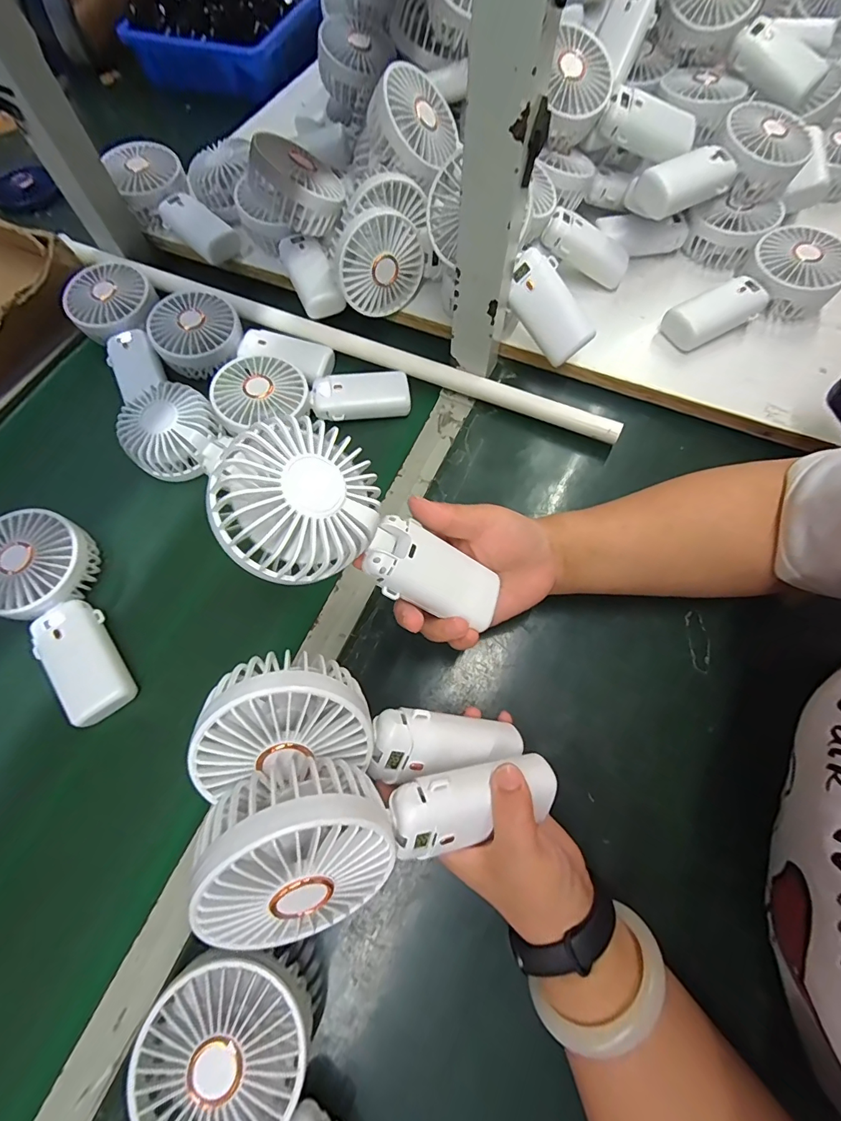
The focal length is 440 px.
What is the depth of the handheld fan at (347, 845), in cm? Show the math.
Edges: (191, 933), (542, 759)
Physical size ≈ 19.4 cm
Size in the image = √((542 - 191)² + (933 - 759)²) = 392 px
Depth = focal length × physical size / size in the image = 440 × 19.4 / 392 = 21.8 cm
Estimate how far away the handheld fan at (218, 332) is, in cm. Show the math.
Edges: (152, 308), (310, 382)
Physical size ≈ 17.9 cm
Size in the image = √((310 - 152)² + (382 - 308)²) = 174 px
Depth = focal length × physical size / size in the image = 440 × 17.9 / 174 = 45.3 cm
